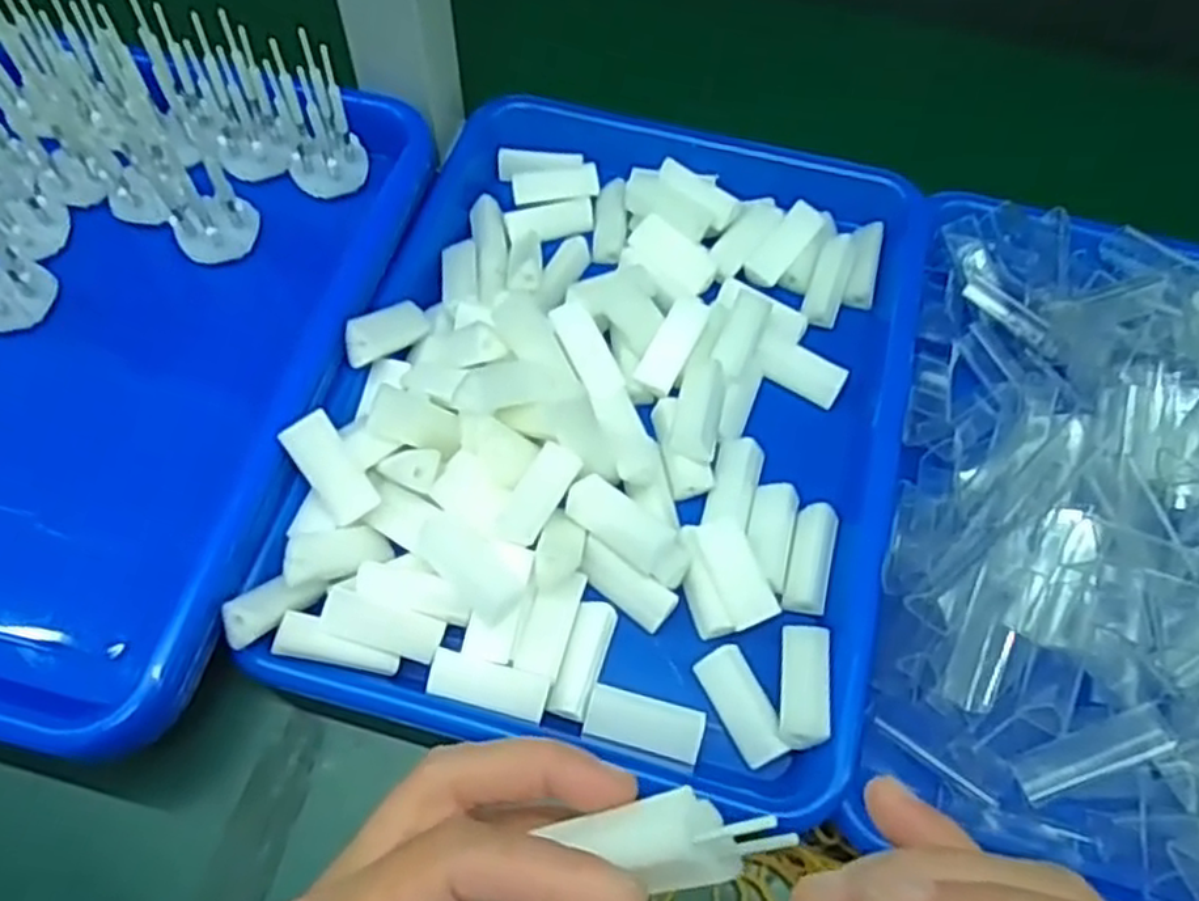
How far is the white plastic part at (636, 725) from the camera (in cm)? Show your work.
Edge pixels: (587, 706), (702, 741)
Real span ≈ 4.7 cm
Span in pixels = sqrt((702 - 587)^2 + (741 - 706)^2) = 120 px
Focal length ≈ 890 px
Distance from the camera = focal length * real span / span in pixels = 890 * 4.7 / 120 = 34.9 cm
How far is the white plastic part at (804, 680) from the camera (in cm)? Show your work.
Edge pixels: (804, 625), (804, 749)
Real span ≈ 4.8 cm
Span in pixels = 749 - 625 = 124 px
Distance from the camera = focal length * real span / span in pixels = 890 * 4.8 / 124 = 34.5 cm
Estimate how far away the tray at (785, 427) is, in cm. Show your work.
Edge pixels: (818, 155), (643, 790)
Real span ≈ 29.8 cm
Span in pixels = sqrt((818 - 643)^2 + (790 - 155)^2) = 659 px
Distance from the camera = focal length * real span / span in pixels = 890 * 29.8 / 659 = 40.2 cm
